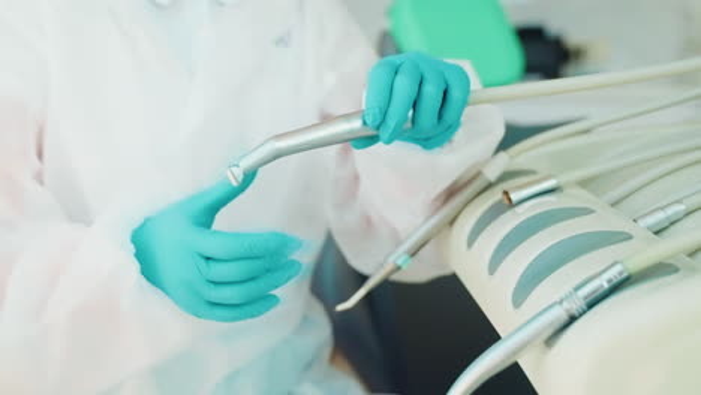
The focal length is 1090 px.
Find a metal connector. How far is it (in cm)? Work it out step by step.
Position in the image: (593, 289)
Edges: (565, 308), (625, 268)
Apparent span = sqrt((625 - 565)^2 + (308 - 268)^2) = 72 px
Physical span ≈ 5.4 cm
Depth = focal length * physical span / apparent span = 1090 * 5.4 / 72 = 81.8 cm
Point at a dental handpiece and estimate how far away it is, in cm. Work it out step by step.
Position in the image: (300, 142)
Edges: (226, 171), (361, 121)
Apparent span = sqrt((361 - 226)^2 + (171 - 121)^2) = 144 px
Physical span ≈ 12.1 cm
Depth = focal length * physical span / apparent span = 1090 * 12.1 / 144 = 91.6 cm
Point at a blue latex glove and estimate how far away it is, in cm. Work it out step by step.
Position in the image: (213, 259)
Edges: (135, 229), (282, 285)
Apparent span = sqrt((282 - 135)^2 + (285 - 229)^2) = 157 px
Physical span ≈ 14.5 cm
Depth = focal length * physical span / apparent span = 1090 * 14.5 / 157 = 100.7 cm
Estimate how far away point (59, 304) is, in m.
0.999
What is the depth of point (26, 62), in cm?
109.7
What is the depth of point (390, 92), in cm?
96.9
